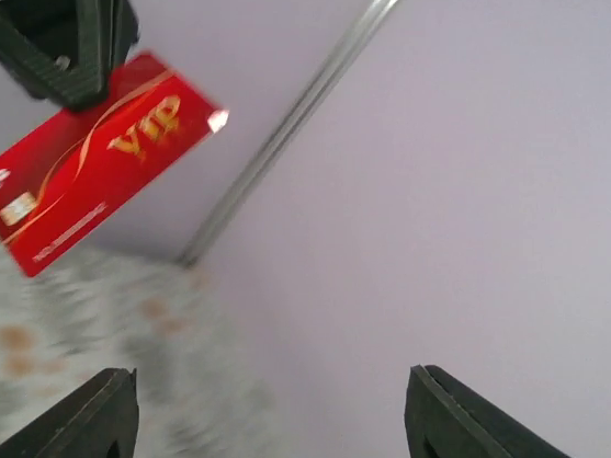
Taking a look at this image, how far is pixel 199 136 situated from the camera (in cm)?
15.7

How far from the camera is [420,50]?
722 millimetres

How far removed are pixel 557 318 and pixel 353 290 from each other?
0.262 m

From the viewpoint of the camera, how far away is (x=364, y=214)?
0.716 meters

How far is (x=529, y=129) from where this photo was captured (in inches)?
23.58

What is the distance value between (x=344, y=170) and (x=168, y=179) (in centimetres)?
30.5

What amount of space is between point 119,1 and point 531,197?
0.524 meters

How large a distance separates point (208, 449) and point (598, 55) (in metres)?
0.679

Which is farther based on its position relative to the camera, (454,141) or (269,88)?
(269,88)

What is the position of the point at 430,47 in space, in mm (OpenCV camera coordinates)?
(184, -270, 713)

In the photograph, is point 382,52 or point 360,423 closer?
point 360,423

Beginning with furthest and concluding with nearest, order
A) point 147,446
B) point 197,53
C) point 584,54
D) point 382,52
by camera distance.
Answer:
1. point 382,52
2. point 197,53
3. point 584,54
4. point 147,446

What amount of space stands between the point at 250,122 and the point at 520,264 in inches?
18.79

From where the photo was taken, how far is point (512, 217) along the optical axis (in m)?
0.586

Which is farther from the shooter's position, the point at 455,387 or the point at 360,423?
the point at 360,423

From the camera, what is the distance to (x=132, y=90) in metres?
0.165

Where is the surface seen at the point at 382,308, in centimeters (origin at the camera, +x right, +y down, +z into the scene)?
(10.4, 11.0, 66.3)

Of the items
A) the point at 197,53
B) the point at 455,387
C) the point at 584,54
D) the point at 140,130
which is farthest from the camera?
the point at 197,53

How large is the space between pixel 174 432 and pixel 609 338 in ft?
1.657

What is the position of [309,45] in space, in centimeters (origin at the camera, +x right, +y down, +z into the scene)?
(0.6, -29.8, 76.2)

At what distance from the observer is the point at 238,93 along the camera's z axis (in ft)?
2.489

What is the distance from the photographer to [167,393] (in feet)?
2.065

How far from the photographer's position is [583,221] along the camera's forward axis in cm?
54.1
